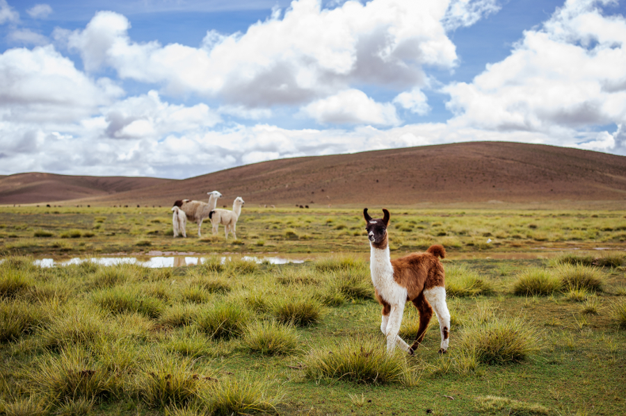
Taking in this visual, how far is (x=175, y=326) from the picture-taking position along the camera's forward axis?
5.62m

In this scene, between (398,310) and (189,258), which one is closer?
(398,310)

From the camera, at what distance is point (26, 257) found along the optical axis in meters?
10.1

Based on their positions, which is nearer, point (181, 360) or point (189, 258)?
point (181, 360)

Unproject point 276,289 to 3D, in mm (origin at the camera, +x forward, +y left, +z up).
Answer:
(6863, 660, -1470)

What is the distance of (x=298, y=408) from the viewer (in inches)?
135

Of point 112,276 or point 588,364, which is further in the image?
point 112,276

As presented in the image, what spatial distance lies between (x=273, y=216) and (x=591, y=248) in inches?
1027

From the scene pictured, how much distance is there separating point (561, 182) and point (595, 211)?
36501mm

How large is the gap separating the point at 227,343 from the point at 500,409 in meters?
3.16

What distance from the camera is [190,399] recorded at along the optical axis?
3.36 meters

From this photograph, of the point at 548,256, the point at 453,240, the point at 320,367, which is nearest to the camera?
the point at 320,367

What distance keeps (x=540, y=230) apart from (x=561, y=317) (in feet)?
62.8

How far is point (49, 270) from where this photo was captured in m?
9.26

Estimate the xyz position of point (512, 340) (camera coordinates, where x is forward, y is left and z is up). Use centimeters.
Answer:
(444, -233, -155)

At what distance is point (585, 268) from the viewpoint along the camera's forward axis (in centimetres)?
805

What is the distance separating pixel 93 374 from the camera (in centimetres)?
356

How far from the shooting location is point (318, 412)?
3357 mm

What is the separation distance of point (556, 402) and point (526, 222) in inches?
1043

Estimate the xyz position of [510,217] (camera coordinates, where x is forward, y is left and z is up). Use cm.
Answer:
(3441, -1792, -82)

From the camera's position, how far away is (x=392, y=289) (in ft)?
13.9

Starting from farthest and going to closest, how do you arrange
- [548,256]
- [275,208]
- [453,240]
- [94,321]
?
[275,208] > [453,240] > [548,256] > [94,321]

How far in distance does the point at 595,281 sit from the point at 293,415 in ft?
23.8
